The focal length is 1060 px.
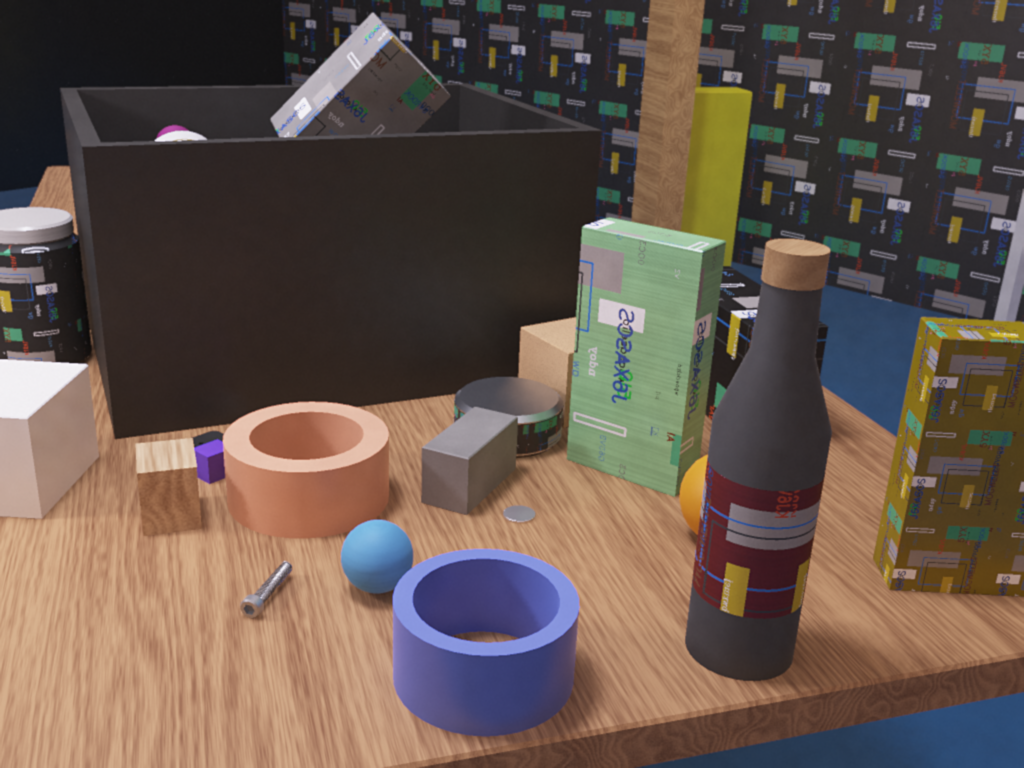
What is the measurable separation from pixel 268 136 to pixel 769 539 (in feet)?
2.338

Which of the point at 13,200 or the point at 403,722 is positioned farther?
the point at 13,200

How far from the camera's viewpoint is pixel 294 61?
483.5 centimetres

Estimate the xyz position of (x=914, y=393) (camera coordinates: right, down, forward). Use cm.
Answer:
(23.9, 0.6, 63.1)

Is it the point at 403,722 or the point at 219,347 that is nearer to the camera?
the point at 403,722

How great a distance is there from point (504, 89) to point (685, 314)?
3520mm

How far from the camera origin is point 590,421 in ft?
2.563

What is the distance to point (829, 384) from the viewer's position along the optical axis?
8.532 ft

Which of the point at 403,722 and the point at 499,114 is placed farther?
the point at 499,114

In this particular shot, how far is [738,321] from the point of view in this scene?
0.827 meters

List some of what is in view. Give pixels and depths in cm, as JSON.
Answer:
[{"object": "block", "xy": [168, 486], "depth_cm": 67.3}, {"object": "can", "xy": [521, 403], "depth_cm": 81.3}]

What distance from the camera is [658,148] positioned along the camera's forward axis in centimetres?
271.6

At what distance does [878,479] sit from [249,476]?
45.8 centimetres

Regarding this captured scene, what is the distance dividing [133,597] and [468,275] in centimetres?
38.3

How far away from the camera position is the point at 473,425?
0.752 m

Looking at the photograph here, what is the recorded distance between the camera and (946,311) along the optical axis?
3.153 metres

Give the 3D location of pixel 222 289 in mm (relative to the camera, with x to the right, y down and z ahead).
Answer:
(-217, -71, 797)

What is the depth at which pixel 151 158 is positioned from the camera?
0.743 m
